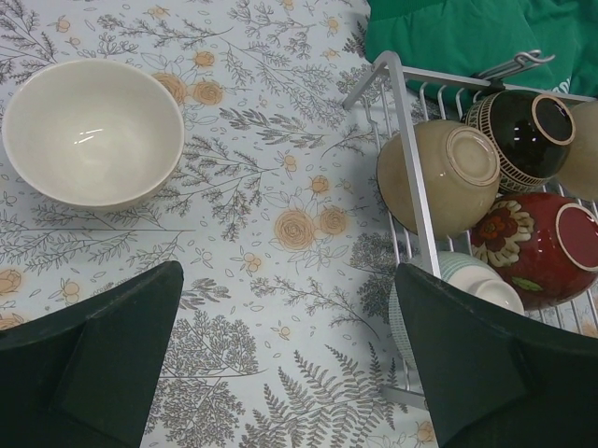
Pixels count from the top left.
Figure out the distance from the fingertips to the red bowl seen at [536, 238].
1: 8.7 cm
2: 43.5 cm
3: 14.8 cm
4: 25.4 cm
4
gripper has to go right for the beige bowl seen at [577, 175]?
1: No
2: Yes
2
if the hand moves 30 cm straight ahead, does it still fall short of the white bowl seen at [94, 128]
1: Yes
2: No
2
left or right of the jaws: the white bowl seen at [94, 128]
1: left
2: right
1
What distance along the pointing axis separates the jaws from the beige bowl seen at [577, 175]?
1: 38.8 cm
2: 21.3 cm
2
